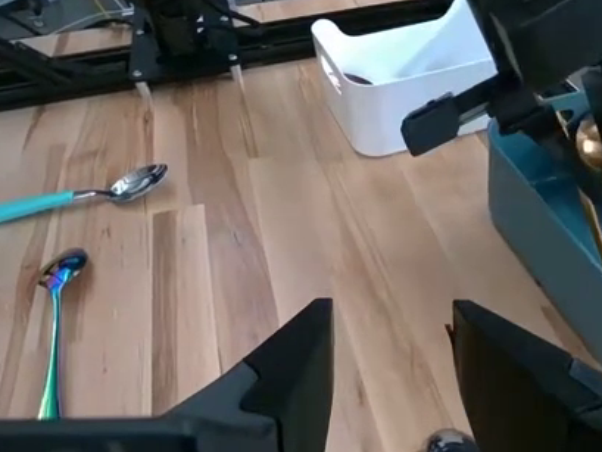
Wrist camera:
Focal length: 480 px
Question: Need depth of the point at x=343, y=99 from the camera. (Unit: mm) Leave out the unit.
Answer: 424

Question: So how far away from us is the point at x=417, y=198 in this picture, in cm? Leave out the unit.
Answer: 40.7

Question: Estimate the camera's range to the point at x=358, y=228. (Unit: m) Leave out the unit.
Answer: 0.391

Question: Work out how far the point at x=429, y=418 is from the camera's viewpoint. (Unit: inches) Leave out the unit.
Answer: 11.0

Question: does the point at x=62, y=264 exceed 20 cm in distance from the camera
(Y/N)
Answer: Y.

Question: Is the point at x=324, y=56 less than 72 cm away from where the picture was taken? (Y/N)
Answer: Y.

